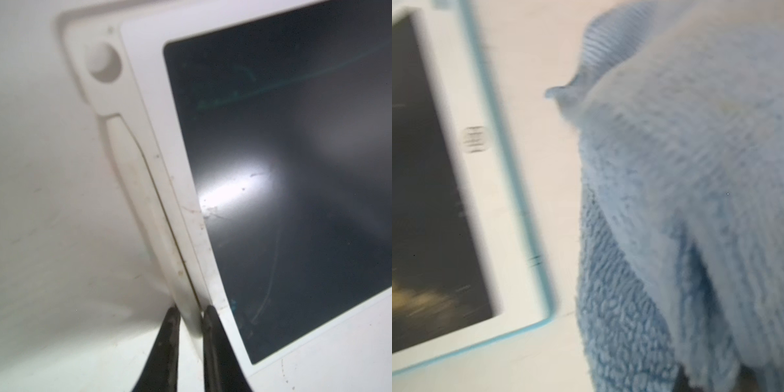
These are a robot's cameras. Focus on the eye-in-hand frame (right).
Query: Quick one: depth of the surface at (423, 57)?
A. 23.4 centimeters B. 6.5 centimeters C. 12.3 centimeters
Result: A
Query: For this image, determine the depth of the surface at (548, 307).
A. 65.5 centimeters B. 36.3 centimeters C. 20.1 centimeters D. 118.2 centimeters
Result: C
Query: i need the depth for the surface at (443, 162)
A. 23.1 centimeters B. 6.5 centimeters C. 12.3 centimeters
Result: A
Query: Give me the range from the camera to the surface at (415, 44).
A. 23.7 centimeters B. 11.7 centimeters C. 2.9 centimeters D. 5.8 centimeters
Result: A
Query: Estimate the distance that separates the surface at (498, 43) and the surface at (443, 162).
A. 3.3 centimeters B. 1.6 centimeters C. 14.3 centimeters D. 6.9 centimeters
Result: D
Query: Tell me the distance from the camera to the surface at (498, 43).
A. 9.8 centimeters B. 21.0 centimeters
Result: B
